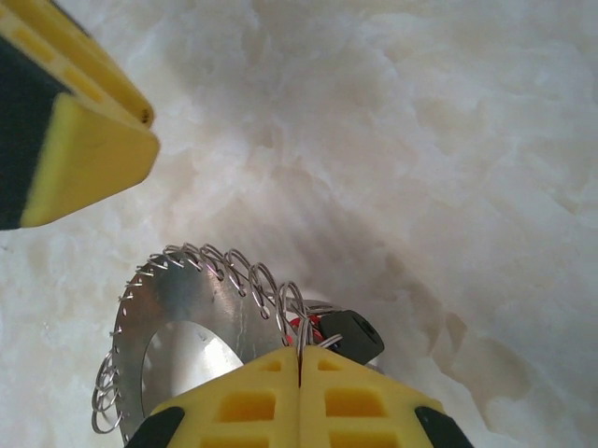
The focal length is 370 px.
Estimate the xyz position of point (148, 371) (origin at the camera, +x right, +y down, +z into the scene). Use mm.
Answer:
(-64, 60, 154)

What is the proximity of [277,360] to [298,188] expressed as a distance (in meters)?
0.120

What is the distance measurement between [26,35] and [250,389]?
92mm

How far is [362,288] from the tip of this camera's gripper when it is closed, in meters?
0.082

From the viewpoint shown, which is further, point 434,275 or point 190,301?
point 434,275

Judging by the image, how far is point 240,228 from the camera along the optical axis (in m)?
0.195

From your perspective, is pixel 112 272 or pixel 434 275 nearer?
pixel 434 275

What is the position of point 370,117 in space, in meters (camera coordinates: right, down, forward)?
(0.037, -0.057, 0.188)

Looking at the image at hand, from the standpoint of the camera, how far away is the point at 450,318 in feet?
0.515

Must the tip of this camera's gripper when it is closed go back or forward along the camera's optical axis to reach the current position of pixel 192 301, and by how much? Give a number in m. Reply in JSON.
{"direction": "forward", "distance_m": 0.044}

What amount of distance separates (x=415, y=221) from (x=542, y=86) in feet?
0.280

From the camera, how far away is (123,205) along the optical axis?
0.726 feet

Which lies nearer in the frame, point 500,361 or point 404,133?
point 500,361

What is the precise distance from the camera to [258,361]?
81 millimetres

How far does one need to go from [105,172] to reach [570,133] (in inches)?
7.23

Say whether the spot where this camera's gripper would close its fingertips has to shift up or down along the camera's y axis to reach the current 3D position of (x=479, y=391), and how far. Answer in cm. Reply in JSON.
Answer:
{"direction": "down", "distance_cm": 3.1}

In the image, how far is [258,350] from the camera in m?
0.112

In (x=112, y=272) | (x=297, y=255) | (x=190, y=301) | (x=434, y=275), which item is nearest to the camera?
(x=190, y=301)

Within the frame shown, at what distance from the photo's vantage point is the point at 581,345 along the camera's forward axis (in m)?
0.142

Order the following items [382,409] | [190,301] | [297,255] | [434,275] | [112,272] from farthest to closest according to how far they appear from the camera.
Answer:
[112,272] > [297,255] > [434,275] > [190,301] > [382,409]

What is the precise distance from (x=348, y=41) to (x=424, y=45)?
41mm

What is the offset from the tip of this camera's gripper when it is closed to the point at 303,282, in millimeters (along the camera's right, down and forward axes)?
(1, -9, 86)

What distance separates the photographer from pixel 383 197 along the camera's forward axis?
177 millimetres

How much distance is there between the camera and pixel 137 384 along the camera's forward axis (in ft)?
0.501

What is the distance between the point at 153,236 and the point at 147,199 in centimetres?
2.4

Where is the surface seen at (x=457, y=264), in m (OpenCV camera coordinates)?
(0.070, 0.016, 0.161)

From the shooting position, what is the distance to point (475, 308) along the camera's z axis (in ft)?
0.509
